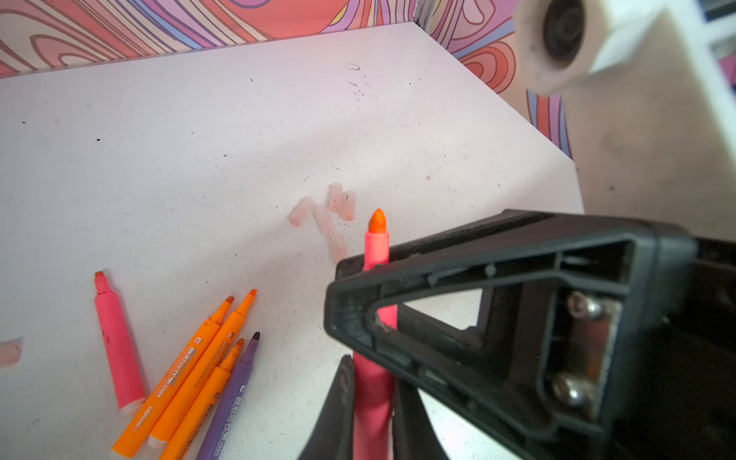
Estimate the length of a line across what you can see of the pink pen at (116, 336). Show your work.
True span ≈ 12.1 cm
Edge pixels: (102, 272), (134, 413)
Span in the image = sqrt((134 - 102)^2 + (413 - 272)^2) = 145 px
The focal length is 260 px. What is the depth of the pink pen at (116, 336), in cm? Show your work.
Distance from the camera = focal length * true span / span in the image = 260 * 12.1 / 145 = 21.7 cm
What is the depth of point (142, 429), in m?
0.190
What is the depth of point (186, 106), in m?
0.366
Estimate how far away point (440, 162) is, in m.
0.423
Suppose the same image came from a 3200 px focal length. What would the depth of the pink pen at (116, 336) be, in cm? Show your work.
Distance from the camera = focal length * true span / span in the image = 3200 * 12.1 / 145 = 267.0 cm
